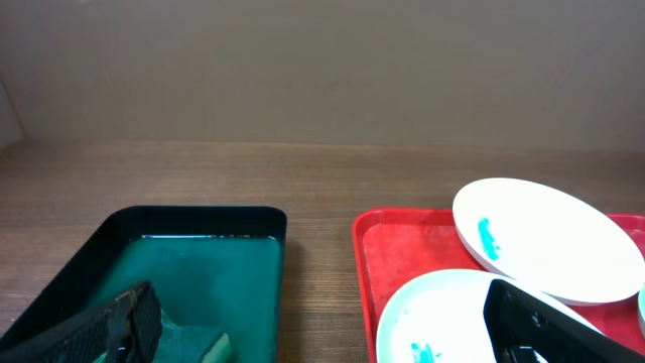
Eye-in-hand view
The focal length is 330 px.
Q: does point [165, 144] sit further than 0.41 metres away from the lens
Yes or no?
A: yes
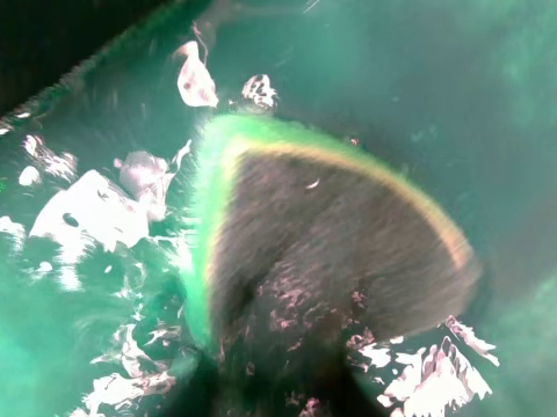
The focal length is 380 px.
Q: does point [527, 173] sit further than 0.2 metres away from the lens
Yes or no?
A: no
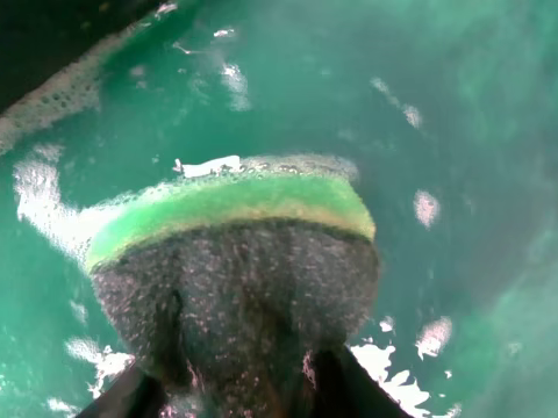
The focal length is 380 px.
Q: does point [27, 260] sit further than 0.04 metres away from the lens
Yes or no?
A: yes
